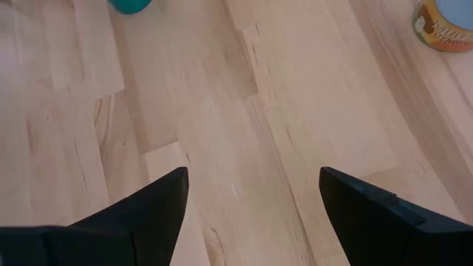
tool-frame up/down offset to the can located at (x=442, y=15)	Up by 7.8 centimeters.
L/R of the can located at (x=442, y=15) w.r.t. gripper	Right.
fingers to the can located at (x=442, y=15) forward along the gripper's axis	11.3 centimeters.
